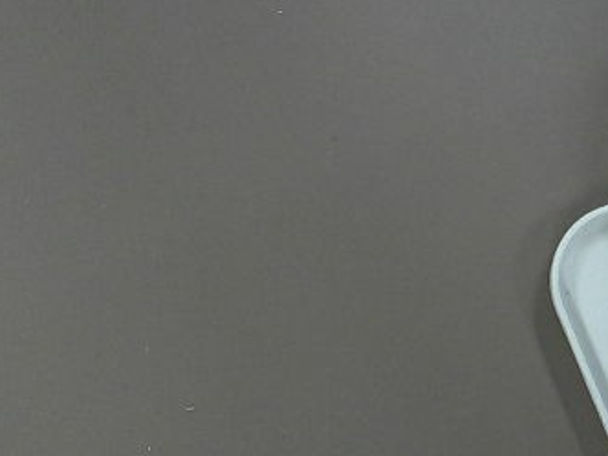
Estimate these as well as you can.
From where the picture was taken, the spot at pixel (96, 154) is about three hundred sixty-nine millimetres away.
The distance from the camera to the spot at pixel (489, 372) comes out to three hundred fifty-eight millimetres.
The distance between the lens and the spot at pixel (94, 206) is three hundred sixty-five millimetres.
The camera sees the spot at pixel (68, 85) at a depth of three hundred seventy-three millimetres.
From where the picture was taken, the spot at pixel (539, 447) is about three hundred fifty-three millimetres away.
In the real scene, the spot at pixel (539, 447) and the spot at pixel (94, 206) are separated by two hundred twelve millimetres, point to point.
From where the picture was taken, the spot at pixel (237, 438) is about three hundred fifty-three millimetres away.
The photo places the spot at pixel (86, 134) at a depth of three hundred seventy millimetres.
